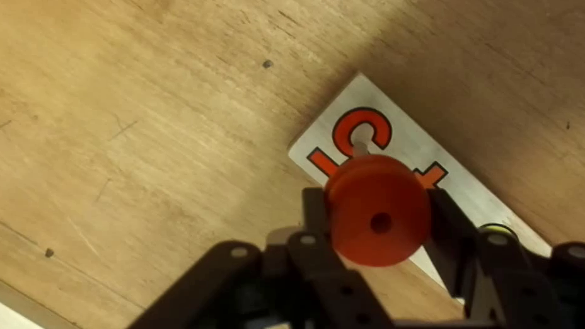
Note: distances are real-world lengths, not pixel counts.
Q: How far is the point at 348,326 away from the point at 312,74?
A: Roughly 155 mm.
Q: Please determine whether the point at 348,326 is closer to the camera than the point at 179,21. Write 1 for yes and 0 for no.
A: 1
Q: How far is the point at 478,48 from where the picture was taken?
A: Roughly 213 mm.
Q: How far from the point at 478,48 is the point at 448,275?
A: Roughly 119 mm.
